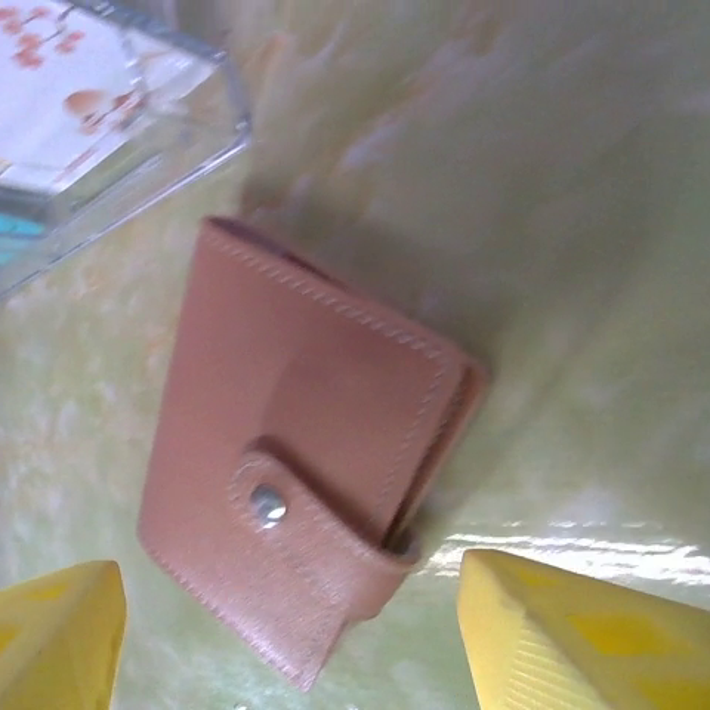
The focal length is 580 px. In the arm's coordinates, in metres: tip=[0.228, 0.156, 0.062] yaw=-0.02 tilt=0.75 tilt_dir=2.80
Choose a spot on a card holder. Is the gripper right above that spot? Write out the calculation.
Card holder: pixel (305, 459)
Going straight down, the gripper lands at: (402, 502)
Gap right in the picture ≈ -0.023 m
Gap up in the picture ≈ 0.005 m
Picture right, in the arm's axes = (cos(yaw), sin(yaw)) = (cos(-0.02), sin(-0.02)) = (1.000, -0.020)
Picture up, in the arm's axes = (-sin(yaw), cos(yaw)) = (0.020, 1.000)
Move = gap right × picture right + gap up × picture up = -0.023 × (1.000, -0.020) + 0.005 × (0.020, 1.000) = (-0.023, 0.005) m
New position = tip + move = (0.228, 0.156) + (-0.023, 0.005) = (0.205, 0.161) m
Distance to move = √((-0.023)² + 0.005²) = 0.024 m
Lined up (within 0.02 m)? 0.024 ≥ 0.02, so no
